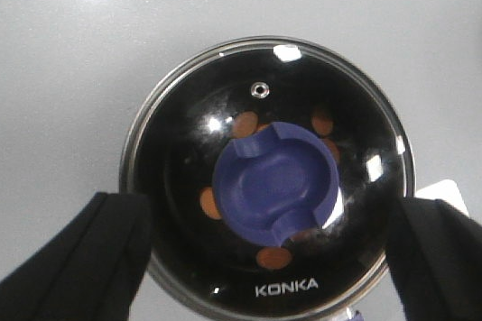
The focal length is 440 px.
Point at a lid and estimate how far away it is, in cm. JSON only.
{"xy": [264, 132], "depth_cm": 21.6}
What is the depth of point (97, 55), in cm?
34.6
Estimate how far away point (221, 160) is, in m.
0.214
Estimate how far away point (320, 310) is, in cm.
25.6
